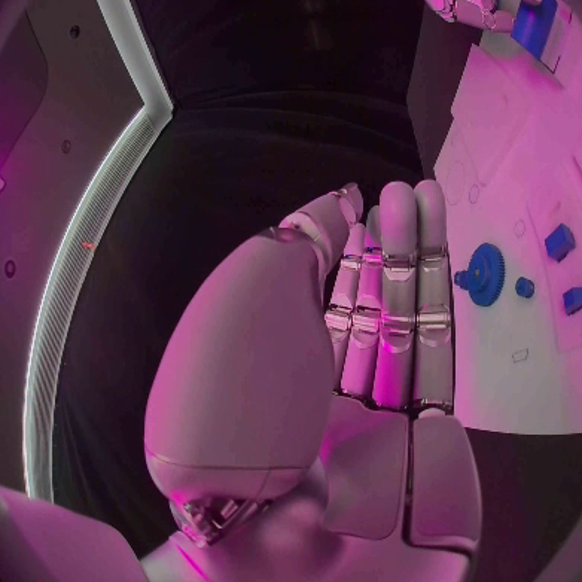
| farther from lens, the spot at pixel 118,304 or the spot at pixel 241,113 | spot at pixel 241,113 |
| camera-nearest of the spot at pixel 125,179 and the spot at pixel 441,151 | spot at pixel 441,151 |
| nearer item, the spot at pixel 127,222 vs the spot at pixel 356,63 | spot at pixel 356,63 |
